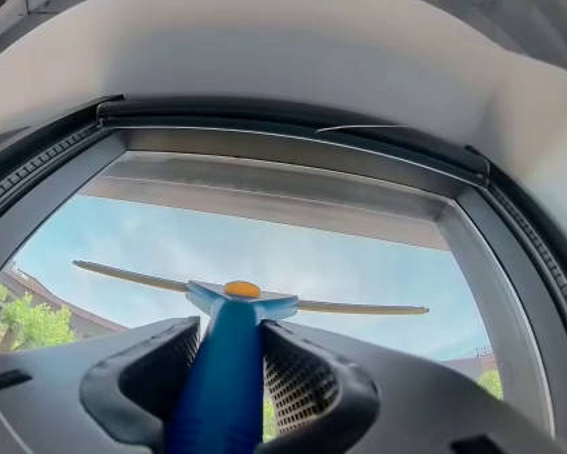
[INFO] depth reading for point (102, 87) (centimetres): 29
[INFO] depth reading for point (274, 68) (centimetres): 33
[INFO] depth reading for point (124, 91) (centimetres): 31
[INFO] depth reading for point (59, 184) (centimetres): 18
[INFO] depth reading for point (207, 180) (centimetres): 39
